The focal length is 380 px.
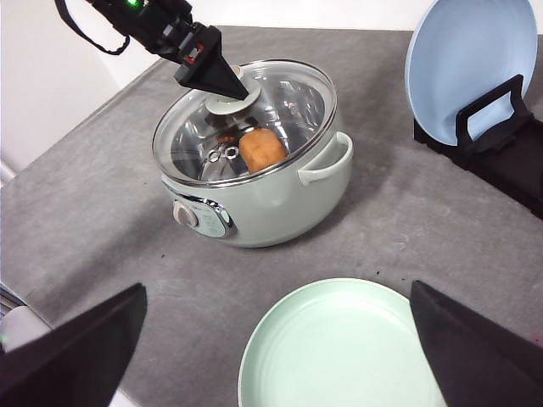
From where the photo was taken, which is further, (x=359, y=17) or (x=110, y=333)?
(x=359, y=17)

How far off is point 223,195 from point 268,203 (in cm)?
5.0

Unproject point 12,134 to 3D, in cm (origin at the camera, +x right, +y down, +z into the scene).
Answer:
(-93.0, -23.7, 134.3)

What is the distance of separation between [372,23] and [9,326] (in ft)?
2.772

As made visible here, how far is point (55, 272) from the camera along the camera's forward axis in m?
0.586

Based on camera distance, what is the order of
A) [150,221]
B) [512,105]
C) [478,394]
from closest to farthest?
[478,394] < [512,105] < [150,221]

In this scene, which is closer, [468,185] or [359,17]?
[468,185]

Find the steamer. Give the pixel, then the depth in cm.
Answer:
[280,191], 41.9 cm

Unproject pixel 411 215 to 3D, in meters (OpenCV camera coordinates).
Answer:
(0.166, 0.017, 0.484)

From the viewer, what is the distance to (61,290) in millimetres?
558

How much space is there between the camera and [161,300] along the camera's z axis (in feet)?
1.639

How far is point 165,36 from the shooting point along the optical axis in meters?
0.396

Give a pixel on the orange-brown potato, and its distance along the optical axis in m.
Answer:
[261, 148], 0.491 m

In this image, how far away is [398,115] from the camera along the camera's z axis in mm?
613

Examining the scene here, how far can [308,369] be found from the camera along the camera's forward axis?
38.7cm

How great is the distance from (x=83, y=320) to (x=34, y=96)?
1.559m

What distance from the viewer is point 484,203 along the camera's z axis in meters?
0.467

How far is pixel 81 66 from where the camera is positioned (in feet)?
4.797

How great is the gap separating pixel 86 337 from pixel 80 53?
163.6 cm

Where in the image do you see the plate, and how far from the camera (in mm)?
[339,348], 392 mm
